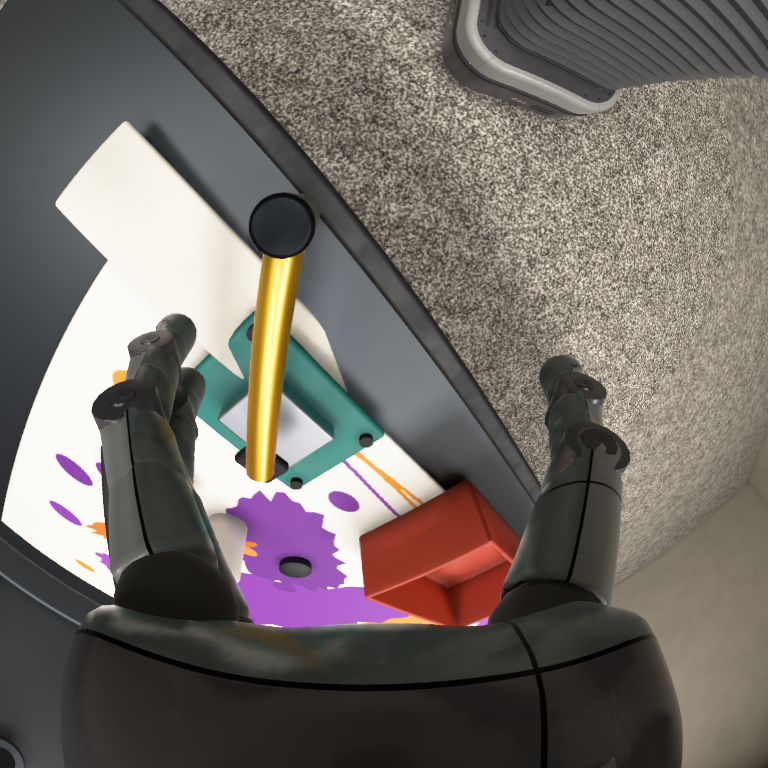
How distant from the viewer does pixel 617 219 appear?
1.021 metres

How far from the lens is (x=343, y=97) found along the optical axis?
2.495 feet

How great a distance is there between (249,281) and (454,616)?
2.255ft

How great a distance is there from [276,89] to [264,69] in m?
0.081

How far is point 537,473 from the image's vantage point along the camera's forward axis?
169.4 centimetres

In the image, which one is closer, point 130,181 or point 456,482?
point 130,181

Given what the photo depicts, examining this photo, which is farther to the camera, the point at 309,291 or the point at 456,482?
the point at 456,482

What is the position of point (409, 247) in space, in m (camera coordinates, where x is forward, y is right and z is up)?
(1.031, 0.078, 0.420)

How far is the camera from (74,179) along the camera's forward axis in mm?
185

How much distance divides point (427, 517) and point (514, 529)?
9.64 inches

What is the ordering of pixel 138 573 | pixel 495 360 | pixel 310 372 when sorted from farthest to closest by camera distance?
pixel 495 360, pixel 310 372, pixel 138 573

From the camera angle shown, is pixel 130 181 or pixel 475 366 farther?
pixel 475 366

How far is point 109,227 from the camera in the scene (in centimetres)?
22.1

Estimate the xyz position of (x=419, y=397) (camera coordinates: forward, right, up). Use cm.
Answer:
(40.7, 4.1, -1.6)

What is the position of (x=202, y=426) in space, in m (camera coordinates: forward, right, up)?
(0.378, -0.214, -0.050)

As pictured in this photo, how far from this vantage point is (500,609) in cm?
5.0

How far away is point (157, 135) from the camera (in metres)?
0.219

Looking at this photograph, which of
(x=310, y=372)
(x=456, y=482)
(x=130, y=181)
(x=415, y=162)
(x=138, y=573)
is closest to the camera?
(x=138, y=573)

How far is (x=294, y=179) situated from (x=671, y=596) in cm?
508.3

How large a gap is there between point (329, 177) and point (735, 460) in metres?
4.299

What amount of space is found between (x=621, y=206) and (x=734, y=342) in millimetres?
1456

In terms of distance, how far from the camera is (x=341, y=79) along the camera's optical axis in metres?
0.728

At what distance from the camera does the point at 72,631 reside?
0.891m
